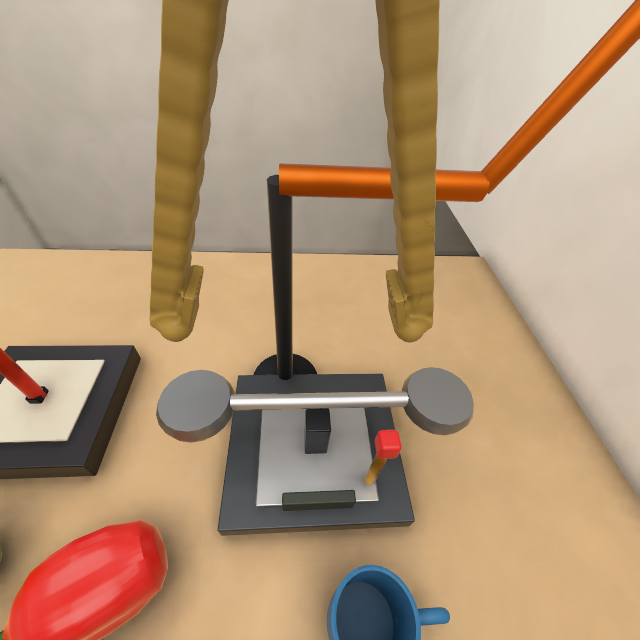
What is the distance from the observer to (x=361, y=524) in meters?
0.372

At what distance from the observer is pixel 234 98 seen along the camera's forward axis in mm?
1545

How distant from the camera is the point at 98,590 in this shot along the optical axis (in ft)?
0.924

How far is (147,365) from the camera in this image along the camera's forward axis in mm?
525

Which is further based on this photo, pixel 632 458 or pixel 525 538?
pixel 632 458

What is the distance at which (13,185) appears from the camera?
70.03 inches

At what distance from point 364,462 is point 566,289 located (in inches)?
17.31

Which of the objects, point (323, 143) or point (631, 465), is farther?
point (323, 143)

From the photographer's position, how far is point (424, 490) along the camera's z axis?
1.388 ft

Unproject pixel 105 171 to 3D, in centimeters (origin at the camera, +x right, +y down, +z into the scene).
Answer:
(-112.9, -78.1, 175.2)

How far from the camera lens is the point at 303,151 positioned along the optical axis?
1.732m

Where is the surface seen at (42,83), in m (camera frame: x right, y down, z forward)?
(-1.221, -1.041, 1.465)

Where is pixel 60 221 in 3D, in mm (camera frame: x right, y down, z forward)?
(-1515, -575, 1943)

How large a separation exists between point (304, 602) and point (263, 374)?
273mm

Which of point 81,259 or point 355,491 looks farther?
point 81,259

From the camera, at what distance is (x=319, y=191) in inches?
11.08

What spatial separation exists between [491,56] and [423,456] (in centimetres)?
87.6

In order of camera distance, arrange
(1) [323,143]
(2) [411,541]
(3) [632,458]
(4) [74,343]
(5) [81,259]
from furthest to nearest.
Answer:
(1) [323,143], (5) [81,259], (4) [74,343], (3) [632,458], (2) [411,541]

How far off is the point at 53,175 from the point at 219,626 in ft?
7.233

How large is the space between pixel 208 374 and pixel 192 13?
29.5cm

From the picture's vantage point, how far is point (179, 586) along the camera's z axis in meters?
0.345

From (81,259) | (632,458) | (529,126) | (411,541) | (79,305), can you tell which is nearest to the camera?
(529,126)

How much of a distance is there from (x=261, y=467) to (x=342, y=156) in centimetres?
172.7
